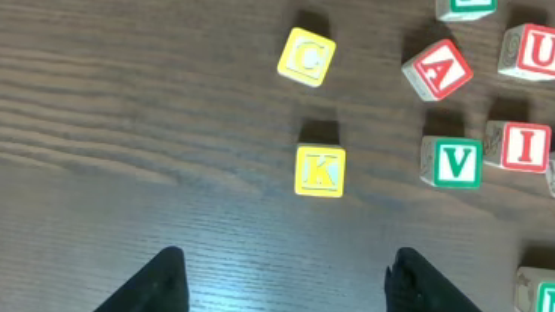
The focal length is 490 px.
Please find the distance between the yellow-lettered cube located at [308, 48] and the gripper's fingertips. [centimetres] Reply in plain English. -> roughly 22.4 centimeters
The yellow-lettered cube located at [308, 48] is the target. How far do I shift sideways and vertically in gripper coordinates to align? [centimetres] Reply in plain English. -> Move 1.6 centimeters right and 3.3 centimeters down.
